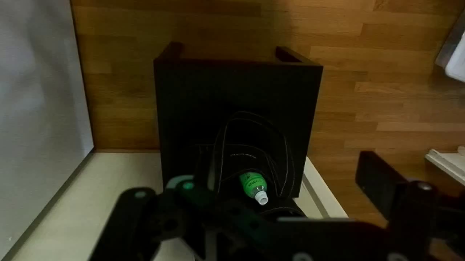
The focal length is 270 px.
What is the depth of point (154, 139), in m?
1.43
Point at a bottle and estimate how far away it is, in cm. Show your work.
Pixel: (252, 180)
Edges: (249, 172), (262, 204)
Size in the image = √((262 - 249)² + (204 - 172)²) = 35 px
Physical size ≈ 9.8 cm
Depth = focal length × physical size / size in the image = 270 × 9.8 / 35 = 75.6 cm
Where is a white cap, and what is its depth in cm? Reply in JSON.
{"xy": [260, 196], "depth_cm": 69.6}
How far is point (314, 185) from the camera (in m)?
1.17
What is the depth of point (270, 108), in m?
0.92
